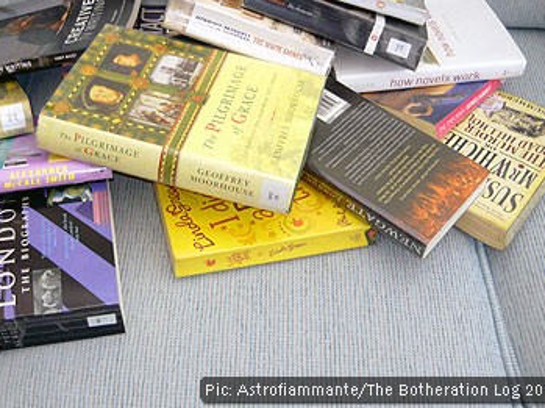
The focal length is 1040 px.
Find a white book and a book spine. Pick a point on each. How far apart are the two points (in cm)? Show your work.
White book: pixel (445, 52), depth: about 91.1 cm
Book spine: pixel (366, 213), depth: about 79.9 cm
Difference in the image plane: about 15.8 cm
Depth difference = 91.1 - 79.9 = 11.2 cm
Distance = sqrt(difference in the image plane^2 + depth difference^2) = sqrt(15.8^2 + 11.2^2) = 19.4 cm
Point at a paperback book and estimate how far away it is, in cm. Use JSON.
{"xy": [185, 118], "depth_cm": 81.5}
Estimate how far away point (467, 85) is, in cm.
90.8
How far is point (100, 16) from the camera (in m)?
0.925
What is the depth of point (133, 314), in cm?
78.7
